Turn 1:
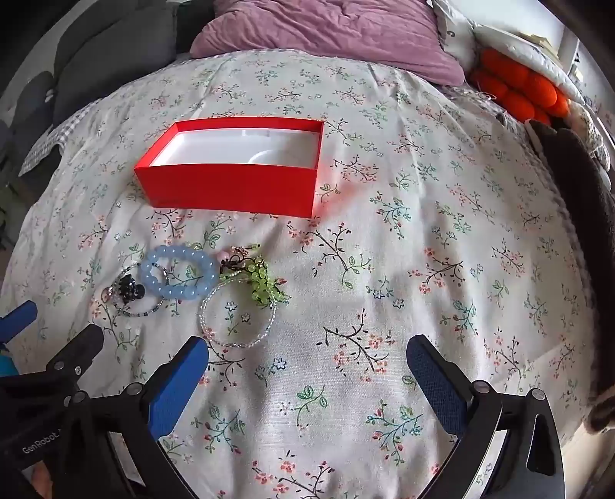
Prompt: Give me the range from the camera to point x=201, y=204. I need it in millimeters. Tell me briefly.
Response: 210 millimetres, roughly.

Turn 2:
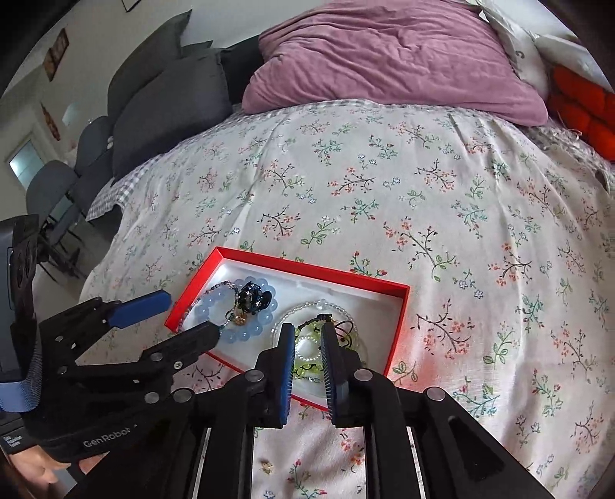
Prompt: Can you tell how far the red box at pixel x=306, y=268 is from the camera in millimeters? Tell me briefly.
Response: 180 millimetres or so.

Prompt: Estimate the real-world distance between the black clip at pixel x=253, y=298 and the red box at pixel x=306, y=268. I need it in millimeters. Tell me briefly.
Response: They're about 47 millimetres apart.

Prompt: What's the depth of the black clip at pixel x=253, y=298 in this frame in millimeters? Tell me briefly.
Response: About 179 millimetres.

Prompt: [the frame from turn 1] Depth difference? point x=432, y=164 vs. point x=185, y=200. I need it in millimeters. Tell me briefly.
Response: About 67 millimetres further away.

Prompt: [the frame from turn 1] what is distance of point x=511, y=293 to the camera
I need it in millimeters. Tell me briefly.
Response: The camera is 184 millimetres from point x=511, y=293.

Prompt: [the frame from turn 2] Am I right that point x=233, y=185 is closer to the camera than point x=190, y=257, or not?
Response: no

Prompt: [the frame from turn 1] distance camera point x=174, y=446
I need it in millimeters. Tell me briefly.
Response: 119 millimetres or so.

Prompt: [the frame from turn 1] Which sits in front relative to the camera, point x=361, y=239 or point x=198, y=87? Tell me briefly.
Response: Point x=361, y=239 is nearer.

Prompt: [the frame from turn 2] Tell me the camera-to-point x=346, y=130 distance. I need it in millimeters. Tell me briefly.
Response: It's about 324 millimetres away.

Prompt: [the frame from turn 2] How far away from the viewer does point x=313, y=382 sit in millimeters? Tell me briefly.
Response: The camera is 140 millimetres from point x=313, y=382.

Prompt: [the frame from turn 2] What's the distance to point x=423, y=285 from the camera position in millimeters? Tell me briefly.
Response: It's about 198 millimetres away.

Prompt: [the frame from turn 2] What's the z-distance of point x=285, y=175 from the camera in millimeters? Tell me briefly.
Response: I'd say 319 millimetres.

